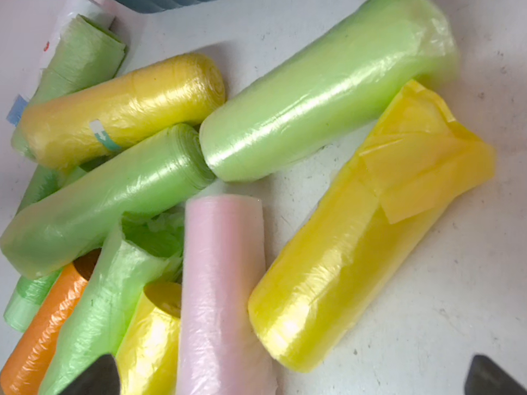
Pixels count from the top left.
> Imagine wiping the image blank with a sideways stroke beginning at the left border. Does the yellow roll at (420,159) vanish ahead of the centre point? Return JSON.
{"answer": "no"}
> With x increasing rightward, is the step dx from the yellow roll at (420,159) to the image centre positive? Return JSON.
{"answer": "no"}
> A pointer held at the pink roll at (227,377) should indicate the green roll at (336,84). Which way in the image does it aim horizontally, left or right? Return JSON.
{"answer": "right"}
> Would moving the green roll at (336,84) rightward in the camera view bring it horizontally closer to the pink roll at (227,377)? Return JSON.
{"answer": "no"}
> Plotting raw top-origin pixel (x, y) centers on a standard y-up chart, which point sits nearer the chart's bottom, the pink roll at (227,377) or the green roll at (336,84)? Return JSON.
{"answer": "the green roll"}
